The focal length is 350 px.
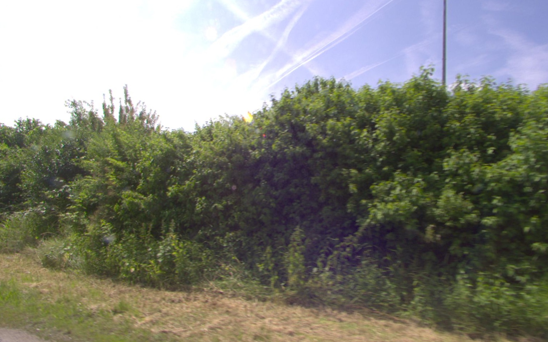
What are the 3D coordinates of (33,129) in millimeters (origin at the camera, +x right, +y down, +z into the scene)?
(-13230, -2197, 19923)

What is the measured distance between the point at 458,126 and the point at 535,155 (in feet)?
3.80

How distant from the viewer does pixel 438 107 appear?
6263mm

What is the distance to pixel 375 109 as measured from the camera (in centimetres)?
687

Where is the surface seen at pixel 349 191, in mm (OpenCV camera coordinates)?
(1359, 350, 6232)

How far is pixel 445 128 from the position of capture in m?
6.09

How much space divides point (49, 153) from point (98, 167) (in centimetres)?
338

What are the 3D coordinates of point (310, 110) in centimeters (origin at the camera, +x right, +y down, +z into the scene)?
(72, -113, 687)

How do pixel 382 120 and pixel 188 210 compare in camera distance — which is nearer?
pixel 382 120

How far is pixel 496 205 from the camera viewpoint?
455 centimetres

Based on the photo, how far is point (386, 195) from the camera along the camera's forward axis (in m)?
5.42

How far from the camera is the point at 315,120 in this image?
23.5 ft

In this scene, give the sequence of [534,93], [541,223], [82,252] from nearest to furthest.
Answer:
1. [541,223]
2. [534,93]
3. [82,252]

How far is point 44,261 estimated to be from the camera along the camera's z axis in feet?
30.2

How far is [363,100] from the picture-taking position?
6.80m

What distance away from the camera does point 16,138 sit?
18.6 meters

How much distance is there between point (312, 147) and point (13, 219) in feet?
35.0

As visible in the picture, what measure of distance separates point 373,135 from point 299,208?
211 centimetres

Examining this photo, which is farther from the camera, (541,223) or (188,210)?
(188,210)

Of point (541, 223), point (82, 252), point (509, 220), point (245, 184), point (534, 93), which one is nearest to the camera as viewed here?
point (541, 223)

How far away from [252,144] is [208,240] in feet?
6.91

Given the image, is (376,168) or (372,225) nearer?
(372,225)

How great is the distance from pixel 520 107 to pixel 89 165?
10632 millimetres
